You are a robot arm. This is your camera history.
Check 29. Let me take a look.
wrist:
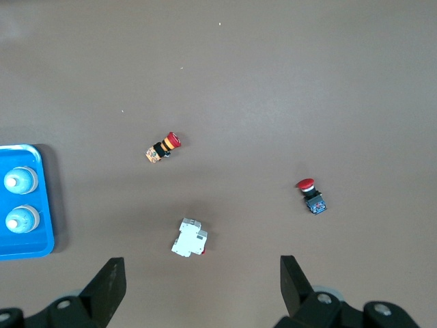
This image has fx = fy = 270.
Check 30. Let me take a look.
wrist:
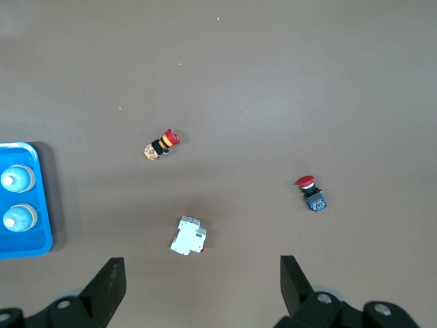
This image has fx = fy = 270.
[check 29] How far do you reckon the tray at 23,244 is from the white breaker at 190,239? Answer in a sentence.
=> The real-world distance between the tray at 23,244 and the white breaker at 190,239 is approximately 408mm.
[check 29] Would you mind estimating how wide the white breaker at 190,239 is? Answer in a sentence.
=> To grasp the white breaker at 190,239, the gripper must open about 63mm.
